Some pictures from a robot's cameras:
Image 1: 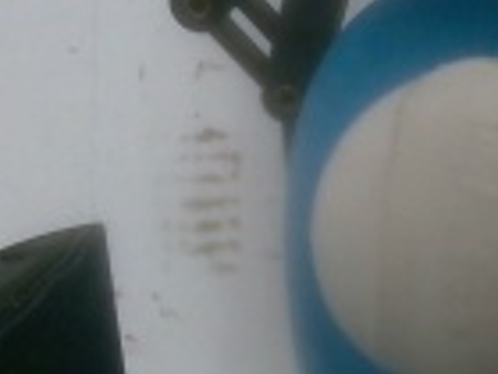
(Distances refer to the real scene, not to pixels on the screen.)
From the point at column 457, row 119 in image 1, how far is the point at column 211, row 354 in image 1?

Roughly 33.7 centimeters in a straight line.

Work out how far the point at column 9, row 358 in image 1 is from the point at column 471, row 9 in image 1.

approx 6.5 centimeters

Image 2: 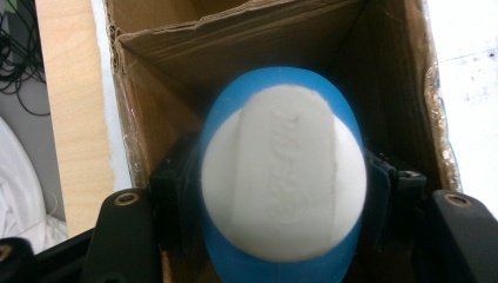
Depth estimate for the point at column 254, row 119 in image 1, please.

The camera is 38.8 centimeters from the point at column 254, row 119 in image 1.

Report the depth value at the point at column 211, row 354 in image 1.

The depth is 39.4 centimeters.

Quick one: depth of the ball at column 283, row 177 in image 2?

It's about 6.8 centimeters away.

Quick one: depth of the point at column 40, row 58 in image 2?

The point at column 40, row 58 in image 2 sits about 102.4 centimeters away.

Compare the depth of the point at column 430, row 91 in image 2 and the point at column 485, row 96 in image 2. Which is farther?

Probably the point at column 485, row 96 in image 2.

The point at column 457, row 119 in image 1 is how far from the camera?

7.1 centimeters.

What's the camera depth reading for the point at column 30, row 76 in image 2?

It's 106.6 centimeters away.

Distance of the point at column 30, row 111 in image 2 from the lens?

That's 107.4 centimeters.

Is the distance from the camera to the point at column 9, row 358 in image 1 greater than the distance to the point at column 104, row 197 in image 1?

no

